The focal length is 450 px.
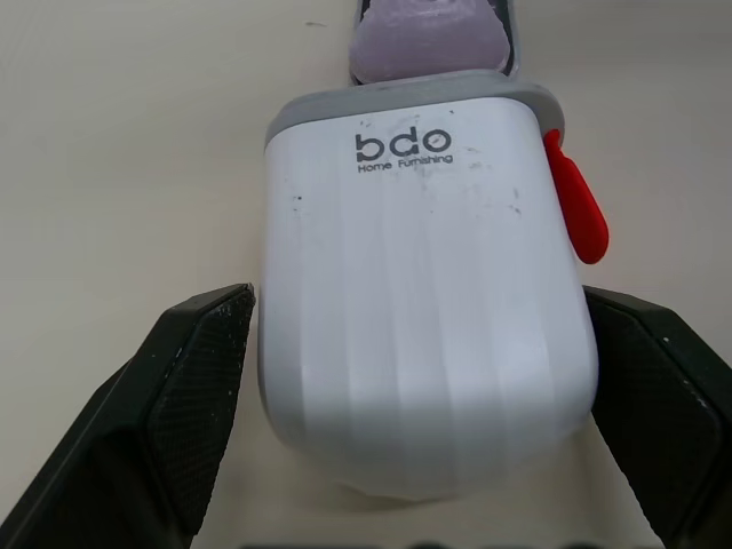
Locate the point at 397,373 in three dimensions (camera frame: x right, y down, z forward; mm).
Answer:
(5, 16, 70)

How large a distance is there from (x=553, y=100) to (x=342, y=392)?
0.077 m

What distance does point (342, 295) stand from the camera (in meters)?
0.078

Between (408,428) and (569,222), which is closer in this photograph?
(408,428)

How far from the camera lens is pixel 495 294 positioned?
7.5 cm

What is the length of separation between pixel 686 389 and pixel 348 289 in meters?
0.052

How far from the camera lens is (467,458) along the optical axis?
70mm

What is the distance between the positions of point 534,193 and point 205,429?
0.238 feet

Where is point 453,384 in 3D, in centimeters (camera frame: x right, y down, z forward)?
(1.3, 1.7, 6.9)

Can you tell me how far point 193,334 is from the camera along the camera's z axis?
73mm

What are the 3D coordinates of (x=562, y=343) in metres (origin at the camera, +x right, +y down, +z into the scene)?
(0.031, 0.011, 0.072)

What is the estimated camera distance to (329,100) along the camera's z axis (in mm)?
99

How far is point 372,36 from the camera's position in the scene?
140 millimetres

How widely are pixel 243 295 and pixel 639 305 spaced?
0.257 feet

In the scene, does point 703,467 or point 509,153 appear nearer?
point 703,467

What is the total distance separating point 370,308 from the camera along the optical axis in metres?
0.076

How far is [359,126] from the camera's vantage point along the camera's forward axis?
3.71 inches

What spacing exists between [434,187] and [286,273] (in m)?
0.032

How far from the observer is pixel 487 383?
0.068 m

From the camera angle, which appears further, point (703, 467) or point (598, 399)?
point (598, 399)

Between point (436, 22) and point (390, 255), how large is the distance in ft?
0.309
